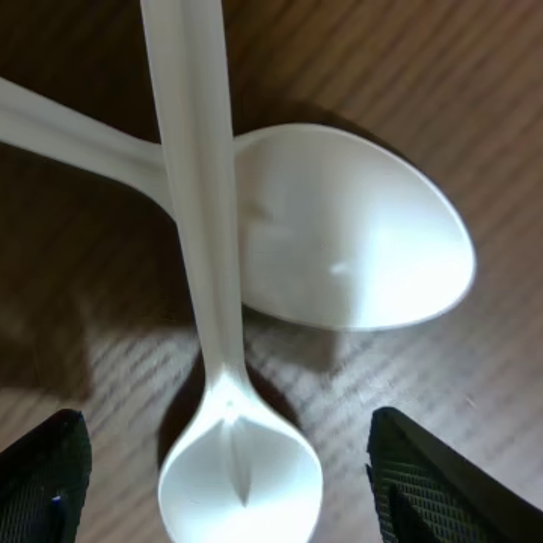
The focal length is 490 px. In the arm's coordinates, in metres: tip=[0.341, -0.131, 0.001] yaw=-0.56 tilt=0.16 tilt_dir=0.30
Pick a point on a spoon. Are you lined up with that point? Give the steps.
Spoon: at (240, 483)
Spot straight below the gripper: (214, 417)
Error right in the picture ≈ 0.007 m
Error up in the picture ≈ -0.018 m
Picture right, in the arm's axes = (cos(yaw), sin(yaw)) = (cos(-0.56), sin(-0.56)) = (0.847, -0.531)
Picture up, in the arm's axes = (-sin(yaw), cos(yaw)) = (0.531, 0.847)
Move = error right * picture right + error up * picture up = 0.007 * (0.847, -0.531) + (-0.018) * (0.531, 0.847) = (-0.004, -0.019) m
Goal = tip + move = (0.341, -0.131) + (-0.004, -0.019) = (0.337, -0.150) m
Distance to move = sqrt((-0.004)^2 + (-0.019)^2) = 0.019 m
Lined up (within 0.02 m)? 0.019 < 0.02, so yes
